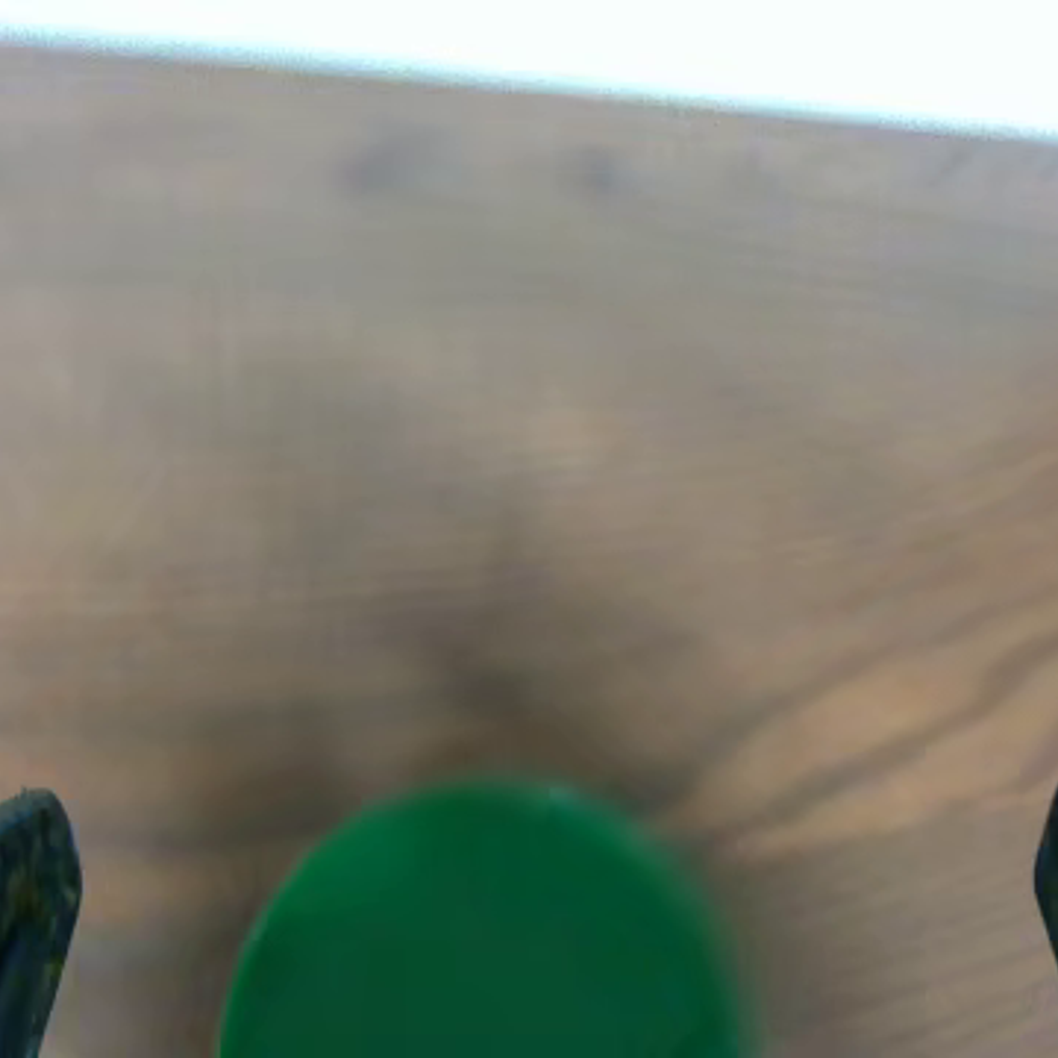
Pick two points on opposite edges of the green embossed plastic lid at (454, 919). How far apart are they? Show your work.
Real size ≈ 5.8 cm
Edges: (263, 919), (709, 919)
Apparent size = 709 − 263 = 446 px
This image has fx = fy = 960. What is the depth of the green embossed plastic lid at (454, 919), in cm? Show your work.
Distance = focal length × real size / apparent size = 960 × 5.8 / 446 = 12.5 cm
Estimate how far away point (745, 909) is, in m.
0.216
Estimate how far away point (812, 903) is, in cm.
22.1
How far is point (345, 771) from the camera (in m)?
0.214
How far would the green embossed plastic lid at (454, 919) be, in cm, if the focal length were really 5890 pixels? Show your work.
Distance = focal length × real size / apparent size = 5890 × 5.8 / 446 = 76.6 cm
